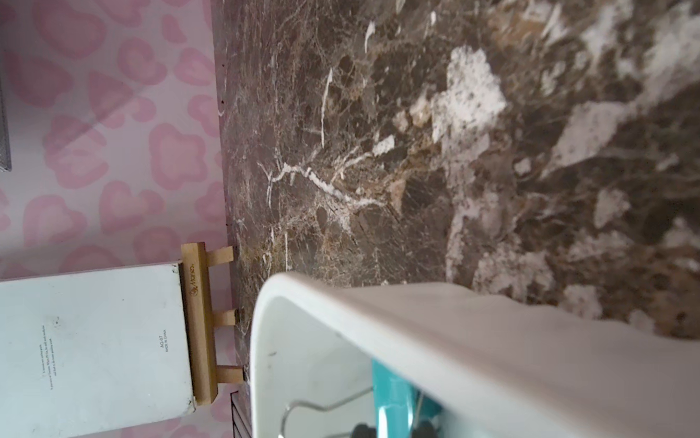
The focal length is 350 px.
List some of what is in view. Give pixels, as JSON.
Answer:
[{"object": "white storage box", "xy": [540, 341]}]

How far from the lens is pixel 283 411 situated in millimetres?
129

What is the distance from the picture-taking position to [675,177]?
0.068m

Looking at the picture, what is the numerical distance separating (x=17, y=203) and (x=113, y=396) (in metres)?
0.254

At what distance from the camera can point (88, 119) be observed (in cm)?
51.5

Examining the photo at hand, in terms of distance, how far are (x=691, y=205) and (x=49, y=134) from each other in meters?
0.629

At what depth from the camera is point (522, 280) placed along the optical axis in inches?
3.96

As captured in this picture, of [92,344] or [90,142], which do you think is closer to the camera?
[92,344]

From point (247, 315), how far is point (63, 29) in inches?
16.47

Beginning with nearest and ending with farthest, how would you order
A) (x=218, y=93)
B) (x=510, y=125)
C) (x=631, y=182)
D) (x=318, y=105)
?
(x=631, y=182) < (x=510, y=125) < (x=318, y=105) < (x=218, y=93)

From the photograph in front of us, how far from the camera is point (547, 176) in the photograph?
0.306ft

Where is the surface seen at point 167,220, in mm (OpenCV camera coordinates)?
(-264, 4, 548)

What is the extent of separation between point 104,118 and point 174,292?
0.256m

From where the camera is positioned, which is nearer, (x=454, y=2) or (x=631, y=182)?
(x=631, y=182)

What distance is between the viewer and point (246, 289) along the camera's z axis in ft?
1.458

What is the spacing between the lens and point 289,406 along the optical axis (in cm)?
13.0

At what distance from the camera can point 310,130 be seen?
0.243m

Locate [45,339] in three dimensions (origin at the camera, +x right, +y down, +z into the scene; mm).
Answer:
(-331, 125, 416)
